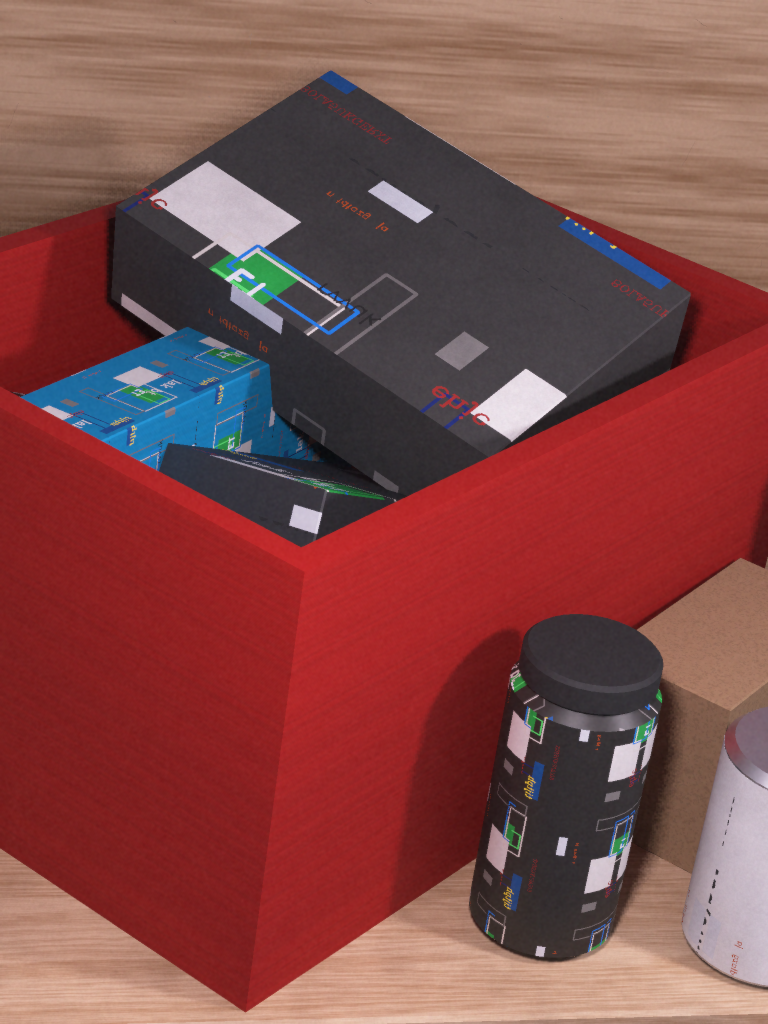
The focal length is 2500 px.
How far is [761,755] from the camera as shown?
3.595 ft

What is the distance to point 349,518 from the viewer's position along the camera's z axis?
1.09m

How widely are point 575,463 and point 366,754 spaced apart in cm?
16.0

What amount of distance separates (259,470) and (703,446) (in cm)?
23.5

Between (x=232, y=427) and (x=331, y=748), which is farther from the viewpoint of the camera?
(x=232, y=427)

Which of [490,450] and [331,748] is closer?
[331,748]

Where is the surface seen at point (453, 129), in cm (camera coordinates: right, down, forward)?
(4.5, -24.9, 162.7)

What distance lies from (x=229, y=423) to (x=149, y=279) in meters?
0.09

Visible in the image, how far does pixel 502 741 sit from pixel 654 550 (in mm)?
157

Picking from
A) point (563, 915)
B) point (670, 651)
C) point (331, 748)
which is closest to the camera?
point (331, 748)

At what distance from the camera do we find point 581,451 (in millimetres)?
1105

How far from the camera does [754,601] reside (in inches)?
48.97

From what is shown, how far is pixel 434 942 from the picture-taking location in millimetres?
1128

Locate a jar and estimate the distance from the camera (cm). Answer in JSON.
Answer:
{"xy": [566, 785], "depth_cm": 107.6}

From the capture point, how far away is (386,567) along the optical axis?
1.01m

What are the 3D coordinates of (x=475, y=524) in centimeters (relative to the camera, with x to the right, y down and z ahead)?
(3.9, 0.5, 105.6)

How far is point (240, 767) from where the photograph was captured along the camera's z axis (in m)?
1.02

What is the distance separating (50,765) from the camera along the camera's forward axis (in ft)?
3.62
